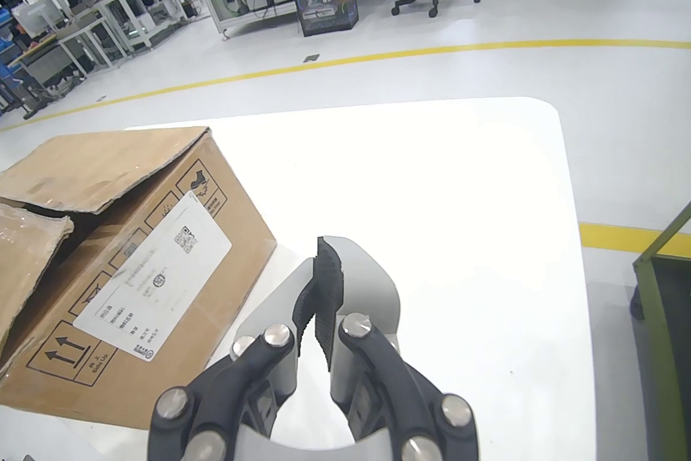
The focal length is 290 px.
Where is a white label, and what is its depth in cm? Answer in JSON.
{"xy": [155, 291], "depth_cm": 22.5}
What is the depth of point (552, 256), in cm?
26.4
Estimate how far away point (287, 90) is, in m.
1.989
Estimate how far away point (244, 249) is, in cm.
31.0
